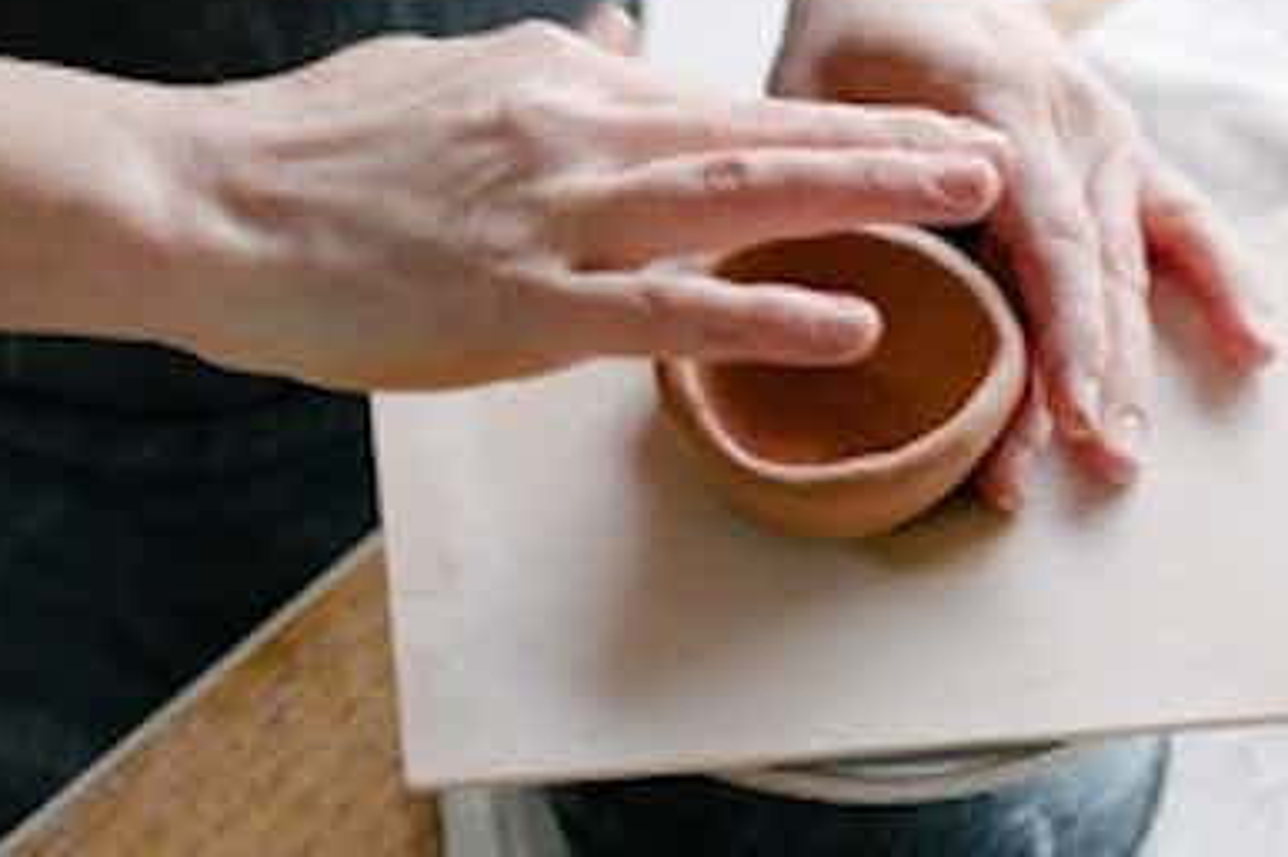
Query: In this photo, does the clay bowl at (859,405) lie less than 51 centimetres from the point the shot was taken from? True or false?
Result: False
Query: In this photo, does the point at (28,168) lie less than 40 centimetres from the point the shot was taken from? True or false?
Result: False
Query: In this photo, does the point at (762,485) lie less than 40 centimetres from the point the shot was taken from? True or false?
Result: False
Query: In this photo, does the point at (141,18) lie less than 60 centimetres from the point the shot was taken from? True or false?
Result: False
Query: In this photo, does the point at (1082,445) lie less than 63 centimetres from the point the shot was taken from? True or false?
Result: False
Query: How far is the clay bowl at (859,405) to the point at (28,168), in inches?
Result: 7.3 inches
